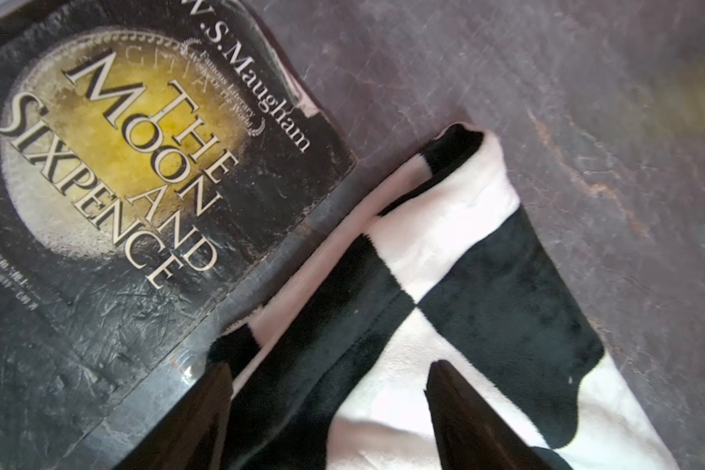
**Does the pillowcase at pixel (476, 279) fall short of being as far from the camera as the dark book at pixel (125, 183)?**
No.

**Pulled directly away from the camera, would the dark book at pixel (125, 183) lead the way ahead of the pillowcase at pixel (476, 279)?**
No.

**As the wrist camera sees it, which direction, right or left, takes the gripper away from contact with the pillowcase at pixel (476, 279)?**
Left.

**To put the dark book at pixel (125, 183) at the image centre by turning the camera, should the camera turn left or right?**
Left.

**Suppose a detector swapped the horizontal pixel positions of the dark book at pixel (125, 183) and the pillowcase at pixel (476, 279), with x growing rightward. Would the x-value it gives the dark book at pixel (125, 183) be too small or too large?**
Too large.

